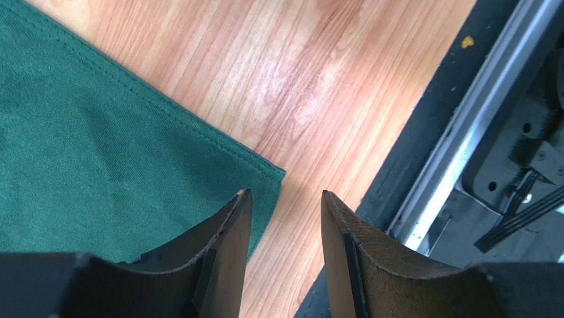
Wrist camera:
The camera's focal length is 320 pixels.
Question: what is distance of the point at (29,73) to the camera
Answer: 5.4 inches.

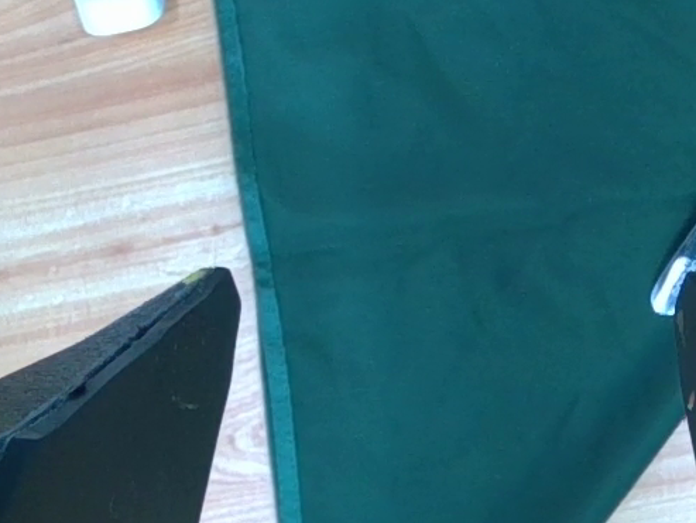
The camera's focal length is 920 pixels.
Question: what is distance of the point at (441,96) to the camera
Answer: 14.0 inches.

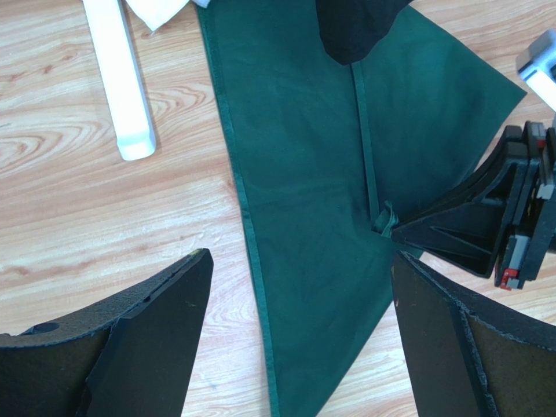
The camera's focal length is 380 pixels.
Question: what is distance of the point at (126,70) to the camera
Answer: 13.8 inches.

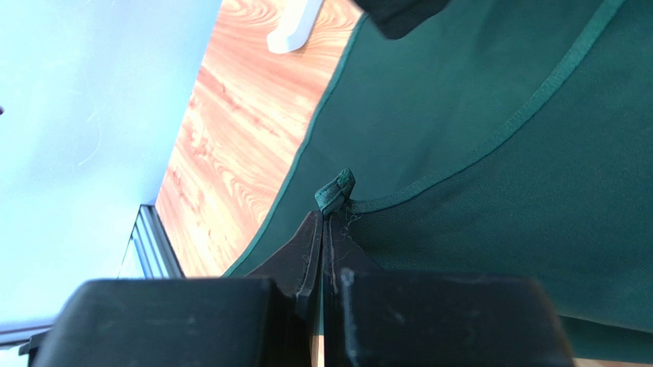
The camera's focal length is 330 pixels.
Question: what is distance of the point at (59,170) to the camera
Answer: 21.8 inches.

